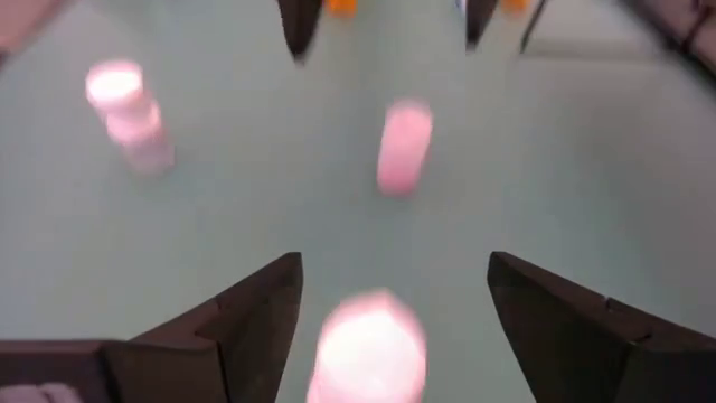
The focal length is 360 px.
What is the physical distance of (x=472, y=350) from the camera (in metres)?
0.212

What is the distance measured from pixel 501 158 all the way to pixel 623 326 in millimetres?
270

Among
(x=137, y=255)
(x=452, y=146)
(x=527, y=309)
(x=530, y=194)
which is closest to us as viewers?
(x=527, y=309)

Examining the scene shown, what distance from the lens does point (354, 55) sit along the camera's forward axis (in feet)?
1.274

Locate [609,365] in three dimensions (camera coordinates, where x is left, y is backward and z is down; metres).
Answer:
(-0.042, -0.061, 0.028)

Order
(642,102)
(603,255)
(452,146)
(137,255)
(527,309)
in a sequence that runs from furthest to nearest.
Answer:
1. (642,102)
2. (452,146)
3. (603,255)
4. (137,255)
5. (527,309)

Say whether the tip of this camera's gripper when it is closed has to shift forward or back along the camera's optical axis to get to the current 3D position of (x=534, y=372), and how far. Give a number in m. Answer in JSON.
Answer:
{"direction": "back", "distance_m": 0.026}

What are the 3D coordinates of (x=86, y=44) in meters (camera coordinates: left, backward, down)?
(0.273, -0.358, -0.159)

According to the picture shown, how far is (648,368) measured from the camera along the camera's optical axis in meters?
0.054

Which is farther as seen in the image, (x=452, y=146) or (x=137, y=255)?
(x=452, y=146)

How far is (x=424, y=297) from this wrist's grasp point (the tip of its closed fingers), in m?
0.132

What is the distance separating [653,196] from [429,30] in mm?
291

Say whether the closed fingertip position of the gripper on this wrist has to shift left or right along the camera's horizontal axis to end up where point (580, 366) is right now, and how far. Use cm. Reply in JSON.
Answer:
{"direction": "right", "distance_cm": 3.1}

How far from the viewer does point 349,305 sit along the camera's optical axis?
0.223 meters

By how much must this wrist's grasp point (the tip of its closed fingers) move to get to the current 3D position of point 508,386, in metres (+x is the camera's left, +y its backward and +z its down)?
(-0.073, -0.092, 0.084)

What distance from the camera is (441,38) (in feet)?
1.397

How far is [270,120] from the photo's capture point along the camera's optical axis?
1.041ft

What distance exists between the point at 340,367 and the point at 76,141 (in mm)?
288

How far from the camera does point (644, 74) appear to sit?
1.373 feet

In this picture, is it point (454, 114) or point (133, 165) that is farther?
point (454, 114)

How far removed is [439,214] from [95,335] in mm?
228

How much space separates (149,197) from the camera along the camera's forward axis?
0.258m

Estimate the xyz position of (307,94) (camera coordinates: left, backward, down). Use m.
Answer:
(0.050, -0.343, -0.103)

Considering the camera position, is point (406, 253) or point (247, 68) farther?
point (247, 68)

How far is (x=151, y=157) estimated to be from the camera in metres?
0.266

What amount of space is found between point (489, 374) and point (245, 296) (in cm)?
18.0

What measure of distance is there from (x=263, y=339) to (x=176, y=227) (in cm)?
20.0
